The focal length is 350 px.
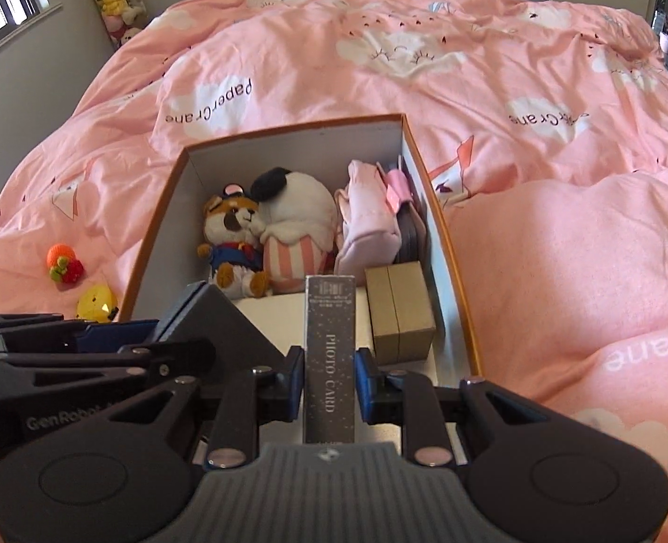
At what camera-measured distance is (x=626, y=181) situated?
0.752 feet

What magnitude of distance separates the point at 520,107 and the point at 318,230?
0.39 meters

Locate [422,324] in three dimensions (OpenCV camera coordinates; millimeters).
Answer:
(62, 37, 237)

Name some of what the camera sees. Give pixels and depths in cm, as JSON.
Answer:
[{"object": "photo card box", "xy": [330, 356], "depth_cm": 14.1}, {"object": "plush toys", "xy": [266, 237], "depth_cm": 30.7}]

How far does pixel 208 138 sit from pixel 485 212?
41.8cm

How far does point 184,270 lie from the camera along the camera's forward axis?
0.964 feet

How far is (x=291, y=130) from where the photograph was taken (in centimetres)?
30.6

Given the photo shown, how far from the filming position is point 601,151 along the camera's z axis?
35.0 centimetres

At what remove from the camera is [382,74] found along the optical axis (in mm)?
479

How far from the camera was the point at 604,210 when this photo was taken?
0.21m

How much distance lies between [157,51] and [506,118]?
0.83m

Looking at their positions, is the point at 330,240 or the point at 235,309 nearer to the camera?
the point at 235,309

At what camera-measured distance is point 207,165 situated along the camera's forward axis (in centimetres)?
32.6

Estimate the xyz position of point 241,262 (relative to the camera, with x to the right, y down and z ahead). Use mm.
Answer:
(-82, -8, 308)

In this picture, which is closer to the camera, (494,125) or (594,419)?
(594,419)

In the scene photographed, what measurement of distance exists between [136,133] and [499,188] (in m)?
0.57

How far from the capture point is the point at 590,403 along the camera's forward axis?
0.15 metres

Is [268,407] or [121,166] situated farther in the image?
[121,166]
